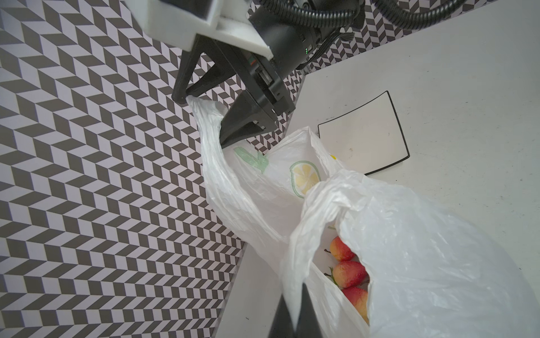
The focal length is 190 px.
Query: camera to the spot at pixel x=411, y=157 distance pls
I need it in centimeters. Just the number.
Result: 42.5
Query: camera to the spot at pixel x=125, y=14 distance pls
I need it in centimeters. Just the number.
Result: 40.6
Query: camera to the spot at pixel x=215, y=200 distance pls
I need it in centimeters. Just the number.
Result: 17.6
Query: camera to the spot at pixel x=72, y=227 distance pls
I need it in centimeters. Just the number.
Result: 35.8
Query: camera to the spot at pixel x=413, y=179 distance pls
I need it in centimeters. Just the number.
Result: 40.6
Query: camera to the spot at pixel x=312, y=83 distance pls
I need it in centimeters. Just the number.
Result: 75.6
Query: Find the distance between the spot at pixel x=443, y=172 and the camera. I need it in centimeters. Just the number.
Result: 37.9
